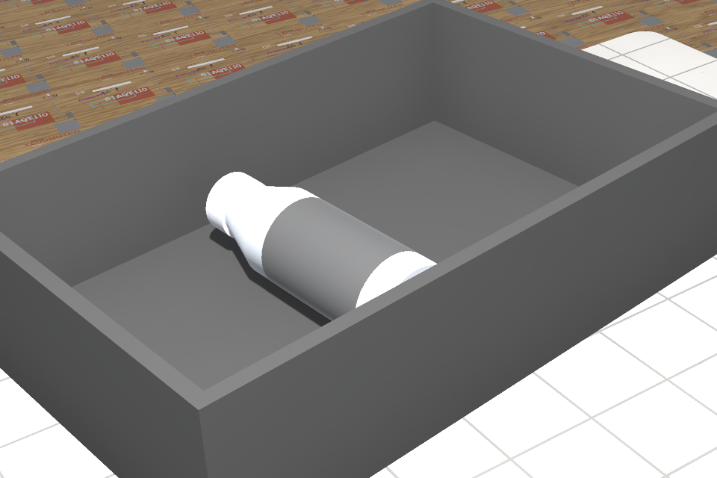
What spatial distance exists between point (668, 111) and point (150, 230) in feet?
0.835

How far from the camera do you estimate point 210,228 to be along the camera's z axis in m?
0.649

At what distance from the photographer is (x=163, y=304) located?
1.950 feet

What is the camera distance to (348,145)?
27.53 inches

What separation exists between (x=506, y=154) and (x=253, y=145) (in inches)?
5.60

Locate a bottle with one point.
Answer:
[310,244]

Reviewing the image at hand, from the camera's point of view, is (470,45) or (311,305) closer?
(311,305)

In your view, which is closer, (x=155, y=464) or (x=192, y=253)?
(x=155, y=464)

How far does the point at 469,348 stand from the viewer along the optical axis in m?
0.507

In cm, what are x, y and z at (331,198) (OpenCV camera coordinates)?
(-1.4, -2.1, 67.0)

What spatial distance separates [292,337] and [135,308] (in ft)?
0.256

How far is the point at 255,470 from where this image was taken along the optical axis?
0.448 meters

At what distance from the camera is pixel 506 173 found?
684mm

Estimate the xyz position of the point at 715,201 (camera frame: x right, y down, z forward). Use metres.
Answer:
(0.165, -0.017, 0.595)

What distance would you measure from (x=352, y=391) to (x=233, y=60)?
7.094 feet

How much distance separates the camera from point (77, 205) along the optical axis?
1.948ft

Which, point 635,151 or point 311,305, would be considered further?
point 635,151

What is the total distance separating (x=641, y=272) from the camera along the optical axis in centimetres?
57.4
